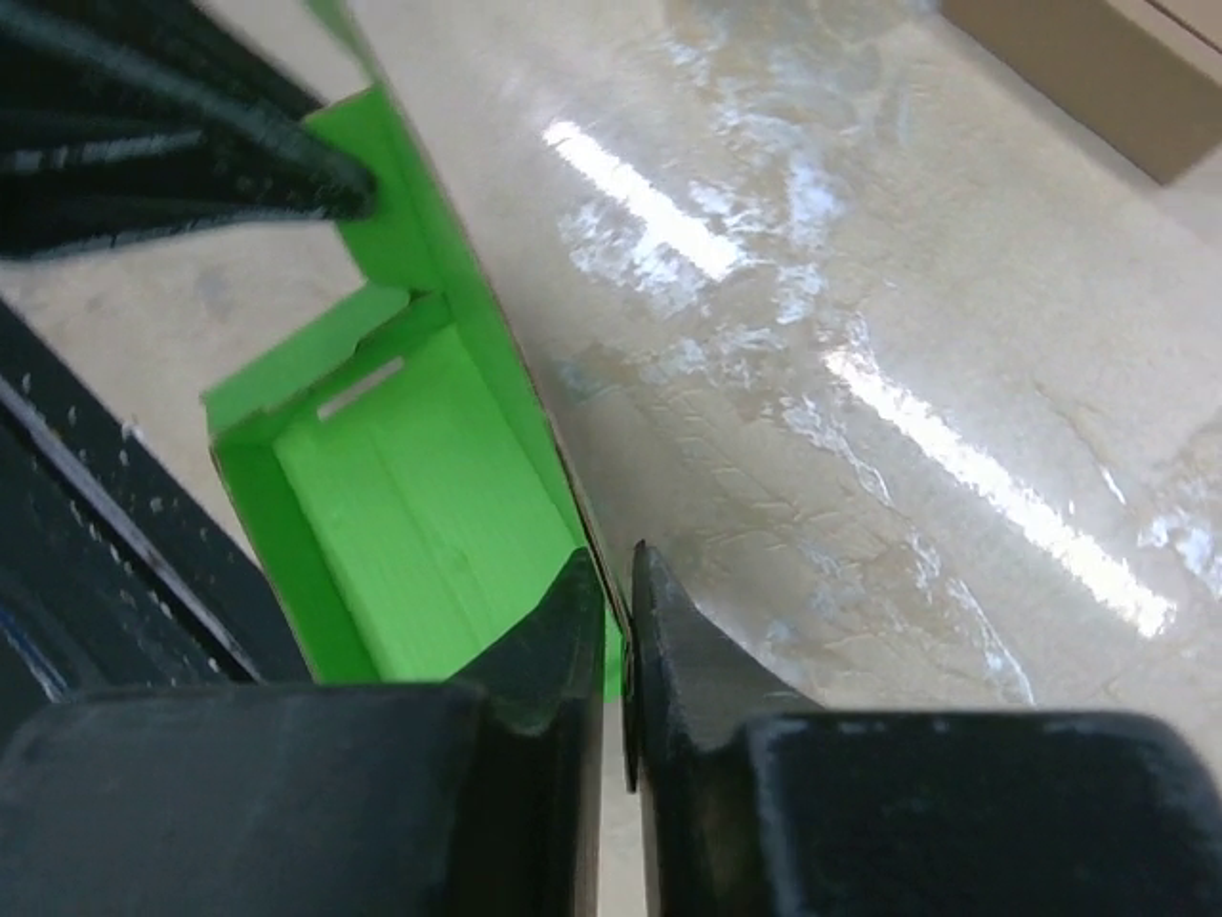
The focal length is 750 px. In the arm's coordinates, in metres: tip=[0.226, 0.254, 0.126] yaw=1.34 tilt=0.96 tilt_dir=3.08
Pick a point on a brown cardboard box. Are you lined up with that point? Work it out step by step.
Brown cardboard box: at (1131, 67)
Going straight down, the gripper lands at: (700, 542)
Gap right in the image ≈ 0.121 m
Gap up in the image ≈ 0.126 m
Image right, in the arm's axes = (cos(yaw), sin(yaw)) = (cos(1.34), sin(1.34)) = (0.229, 0.973)
Image up, in the arm's axes = (-sin(yaw), cos(yaw)) = (-0.973, 0.229)
Move = gap right × image right + gap up × image up = 0.121 × (0.229, 0.973) + 0.126 × (-0.973, 0.229) = (-0.095, 0.147) m
Target = tip + move = (0.226, 0.254) + (-0.095, 0.147) = (0.131, 0.401) m
Length of the move = √((-0.095)² + 0.147²) = 0.175 m
Lined up (within 0.02 m)? 0.175 ≥ 0.02, so no
